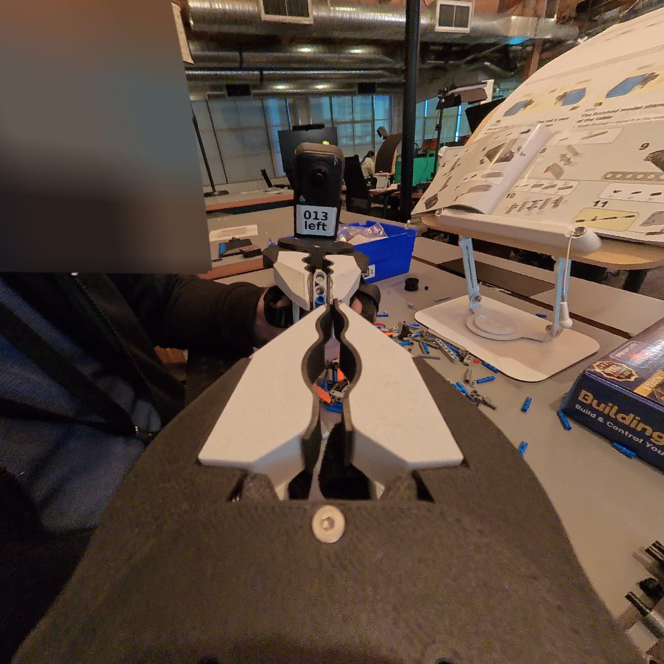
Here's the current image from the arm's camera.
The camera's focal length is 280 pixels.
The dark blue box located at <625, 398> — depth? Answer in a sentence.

The dark blue box located at <625, 398> is at a depth of 247 mm.

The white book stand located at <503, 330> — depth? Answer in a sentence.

The white book stand located at <503, 330> is at a depth of 431 mm.

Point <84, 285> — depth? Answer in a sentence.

Point <84, 285> is at a depth of 241 mm.

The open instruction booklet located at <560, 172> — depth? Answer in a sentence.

The open instruction booklet located at <560, 172> is at a depth of 319 mm.

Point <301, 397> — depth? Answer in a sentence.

Point <301, 397> is at a depth of 79 mm.

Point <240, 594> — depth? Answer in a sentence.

Point <240, 594> is at a depth of 41 mm.

